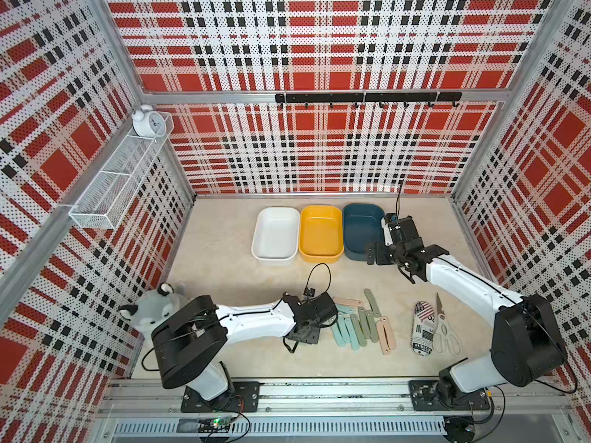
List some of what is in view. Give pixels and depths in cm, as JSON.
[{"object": "sage green knife top", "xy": [367, 292], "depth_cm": 95.3}, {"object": "sage knife", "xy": [362, 319], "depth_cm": 88.1}, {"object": "pink knife", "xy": [387, 339], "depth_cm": 84.0}, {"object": "mint knife", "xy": [355, 345], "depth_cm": 83.5}, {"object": "yellow storage box", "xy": [320, 239], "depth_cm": 108.5}, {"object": "sage knife", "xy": [360, 337], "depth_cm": 84.3}]
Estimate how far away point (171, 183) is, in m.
1.137
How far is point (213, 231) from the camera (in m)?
1.121
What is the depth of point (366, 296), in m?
0.957
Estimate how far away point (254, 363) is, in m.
0.816
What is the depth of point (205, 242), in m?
1.078
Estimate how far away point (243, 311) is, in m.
0.511
